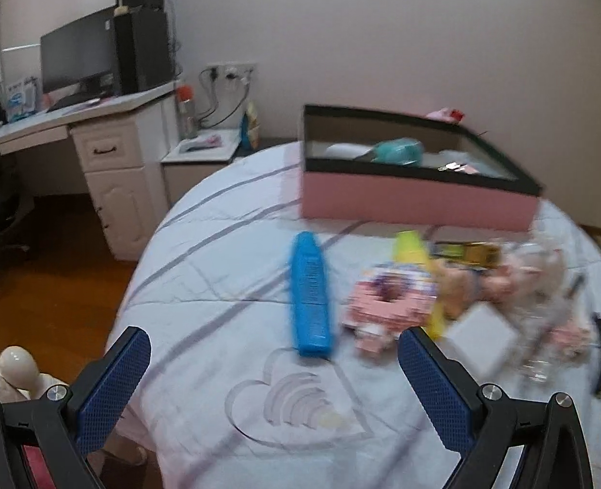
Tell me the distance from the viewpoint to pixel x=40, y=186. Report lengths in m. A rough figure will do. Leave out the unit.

1.56

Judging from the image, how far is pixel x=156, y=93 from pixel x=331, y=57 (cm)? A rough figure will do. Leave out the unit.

78

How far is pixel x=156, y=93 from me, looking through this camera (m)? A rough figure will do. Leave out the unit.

0.95

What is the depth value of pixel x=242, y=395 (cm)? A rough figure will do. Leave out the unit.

13

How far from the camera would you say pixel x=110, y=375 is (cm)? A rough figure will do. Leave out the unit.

7

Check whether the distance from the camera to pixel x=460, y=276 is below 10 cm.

No

